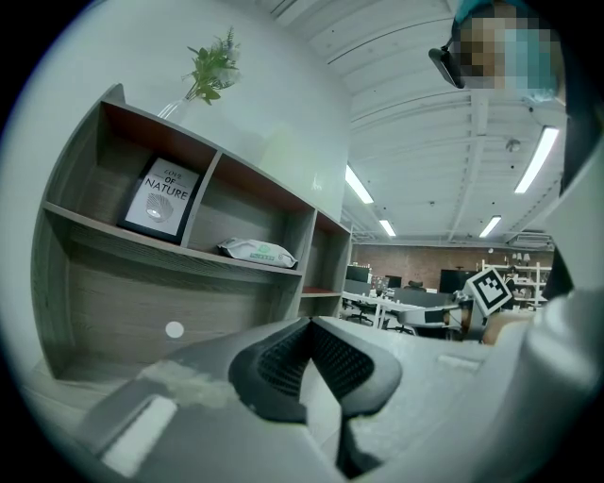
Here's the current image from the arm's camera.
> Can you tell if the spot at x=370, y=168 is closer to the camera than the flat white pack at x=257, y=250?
no
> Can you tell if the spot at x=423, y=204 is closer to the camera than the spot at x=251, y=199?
no
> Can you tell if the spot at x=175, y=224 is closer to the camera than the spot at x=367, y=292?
yes
